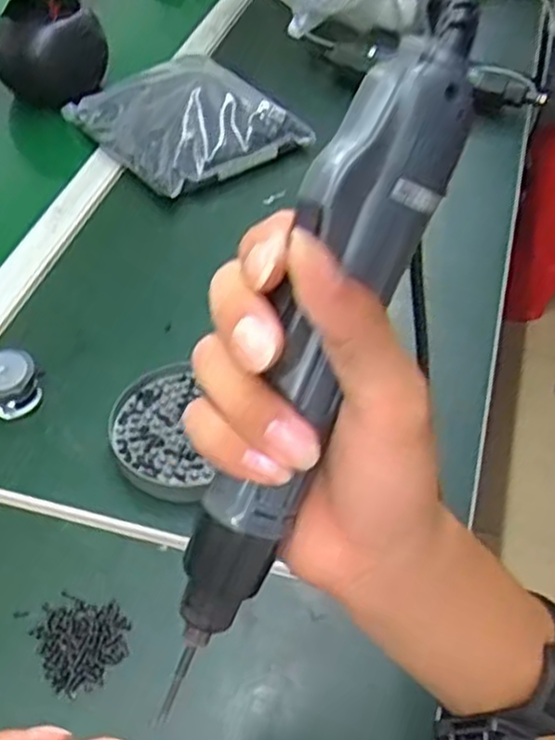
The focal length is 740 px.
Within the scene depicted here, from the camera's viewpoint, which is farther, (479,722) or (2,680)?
(2,680)

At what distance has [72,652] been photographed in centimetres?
42.3

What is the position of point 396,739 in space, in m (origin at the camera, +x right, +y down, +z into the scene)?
(0.067, 0.208, 0.405)

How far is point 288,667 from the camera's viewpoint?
41.8 centimetres

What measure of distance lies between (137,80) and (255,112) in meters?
0.15

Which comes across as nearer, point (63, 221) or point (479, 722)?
point (479, 722)

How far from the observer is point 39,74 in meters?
0.89

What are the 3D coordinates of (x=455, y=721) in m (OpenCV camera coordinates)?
(0.084, 0.165, 0.339)

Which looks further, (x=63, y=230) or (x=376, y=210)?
(x=63, y=230)

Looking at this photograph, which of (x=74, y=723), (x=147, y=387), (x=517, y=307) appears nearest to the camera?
(x=74, y=723)

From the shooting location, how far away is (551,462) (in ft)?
4.77

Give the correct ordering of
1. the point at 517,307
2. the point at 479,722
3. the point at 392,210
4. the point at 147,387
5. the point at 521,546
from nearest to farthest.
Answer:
1. the point at 392,210
2. the point at 479,722
3. the point at 147,387
4. the point at 521,546
5. the point at 517,307

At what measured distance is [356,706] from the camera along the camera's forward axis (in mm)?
413

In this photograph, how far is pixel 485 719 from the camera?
12.99 inches

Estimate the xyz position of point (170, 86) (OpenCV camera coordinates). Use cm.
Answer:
(-11.7, -30.5, 83.1)

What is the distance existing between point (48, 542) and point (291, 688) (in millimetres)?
188

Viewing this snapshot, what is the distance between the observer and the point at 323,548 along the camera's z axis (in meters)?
0.27

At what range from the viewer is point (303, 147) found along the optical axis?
0.81 metres

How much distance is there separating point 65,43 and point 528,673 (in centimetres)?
83.5

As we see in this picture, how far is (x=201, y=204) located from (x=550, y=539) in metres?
0.95

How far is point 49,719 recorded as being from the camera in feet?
1.31

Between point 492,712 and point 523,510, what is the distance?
1.12 m

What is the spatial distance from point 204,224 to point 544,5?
28.47 inches
